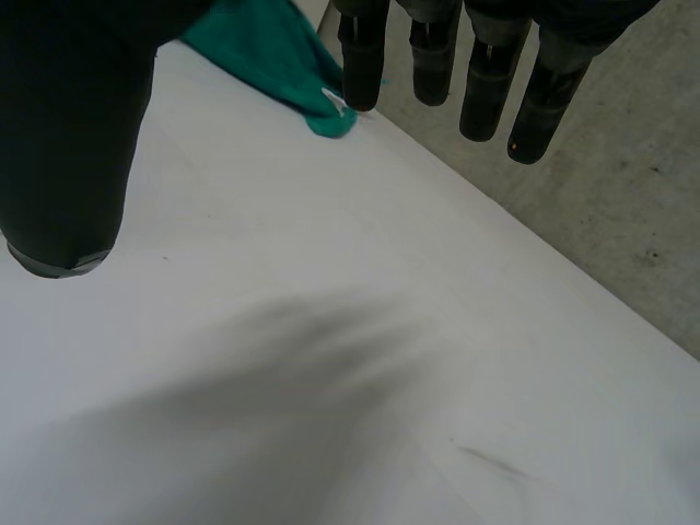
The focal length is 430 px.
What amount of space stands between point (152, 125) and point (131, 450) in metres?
0.282

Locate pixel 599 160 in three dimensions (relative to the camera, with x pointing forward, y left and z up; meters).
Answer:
(0.628, -0.373, 0.145)

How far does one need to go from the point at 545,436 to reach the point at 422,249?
193mm

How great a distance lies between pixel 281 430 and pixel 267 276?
0.104m

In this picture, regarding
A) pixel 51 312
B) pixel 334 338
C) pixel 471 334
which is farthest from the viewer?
pixel 471 334

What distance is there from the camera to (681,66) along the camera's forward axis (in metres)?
0.557

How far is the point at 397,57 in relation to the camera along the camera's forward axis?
32.74 inches

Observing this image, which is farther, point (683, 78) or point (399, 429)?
point (683, 78)

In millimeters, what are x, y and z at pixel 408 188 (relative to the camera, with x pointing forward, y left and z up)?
(543, -78, 88)

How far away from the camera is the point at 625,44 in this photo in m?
0.593

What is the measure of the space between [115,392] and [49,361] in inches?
1.11

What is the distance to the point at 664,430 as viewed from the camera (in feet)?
1.179

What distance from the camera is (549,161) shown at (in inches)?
26.52

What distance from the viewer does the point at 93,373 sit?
17.2cm

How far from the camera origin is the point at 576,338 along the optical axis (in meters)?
0.423

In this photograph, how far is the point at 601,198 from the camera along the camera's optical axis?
24.88 inches

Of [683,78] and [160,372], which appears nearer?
[160,372]
